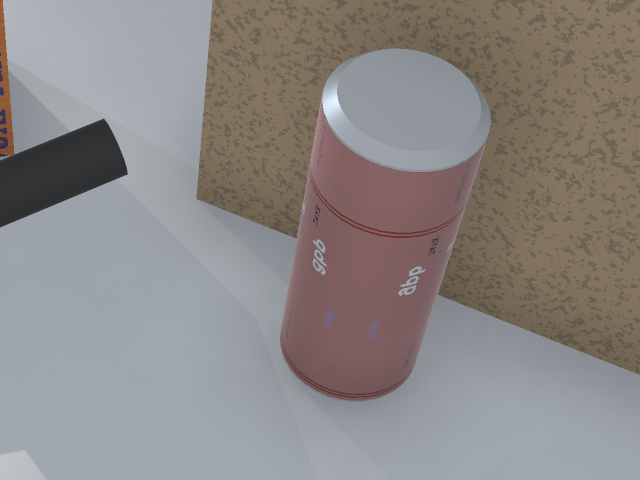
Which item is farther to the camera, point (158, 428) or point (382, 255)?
point (158, 428)

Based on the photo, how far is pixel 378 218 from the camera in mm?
402

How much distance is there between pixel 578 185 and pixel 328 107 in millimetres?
108

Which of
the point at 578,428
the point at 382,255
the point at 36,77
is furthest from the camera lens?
the point at 36,77

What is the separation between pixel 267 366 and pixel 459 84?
0.143 metres

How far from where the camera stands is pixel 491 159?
0.461 metres

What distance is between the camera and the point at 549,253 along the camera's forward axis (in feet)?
1.584

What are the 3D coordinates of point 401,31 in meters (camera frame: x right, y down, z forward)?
(0.027, -0.070, 0.437)

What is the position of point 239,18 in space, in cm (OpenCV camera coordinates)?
(-2.9, -7.9, 46.1)

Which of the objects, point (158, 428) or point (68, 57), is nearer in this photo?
point (158, 428)

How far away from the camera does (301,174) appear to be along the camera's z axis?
50.5cm

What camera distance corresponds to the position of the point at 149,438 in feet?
1.522

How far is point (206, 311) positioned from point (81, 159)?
0.086m

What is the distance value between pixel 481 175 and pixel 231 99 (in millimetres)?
99

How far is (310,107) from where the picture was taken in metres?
0.478

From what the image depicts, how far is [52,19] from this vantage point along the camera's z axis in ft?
1.968

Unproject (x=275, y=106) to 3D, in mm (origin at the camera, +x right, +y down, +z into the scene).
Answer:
(-17, -50, 485)

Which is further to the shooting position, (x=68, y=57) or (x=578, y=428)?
(x=68, y=57)

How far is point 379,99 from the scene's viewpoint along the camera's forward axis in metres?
0.397

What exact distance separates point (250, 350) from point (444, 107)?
0.467ft

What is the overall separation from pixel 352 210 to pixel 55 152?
114 millimetres

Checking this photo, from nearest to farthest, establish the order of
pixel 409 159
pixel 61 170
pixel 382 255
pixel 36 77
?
pixel 409 159
pixel 382 255
pixel 61 170
pixel 36 77

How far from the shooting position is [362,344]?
0.452 metres
